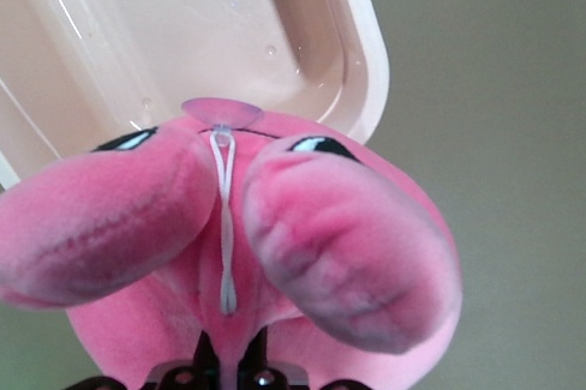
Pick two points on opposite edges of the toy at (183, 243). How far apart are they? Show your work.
Real size ~ 14.3 cm
Opposite edges: (10, 189), (453, 329)
Size in the image = sqrt((453 - 10)**2 + (329 - 189)**2) = 465 px
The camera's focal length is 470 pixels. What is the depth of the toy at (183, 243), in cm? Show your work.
Depth = focal length * real size / size in the image = 470 * 14.3 / 465 = 14.5 cm
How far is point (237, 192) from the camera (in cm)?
15.1
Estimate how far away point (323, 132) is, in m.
0.186
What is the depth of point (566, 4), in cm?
38.9
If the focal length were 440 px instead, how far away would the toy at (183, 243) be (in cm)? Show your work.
Depth = focal length * real size / size in the image = 440 * 14.3 / 465 = 13.5 cm
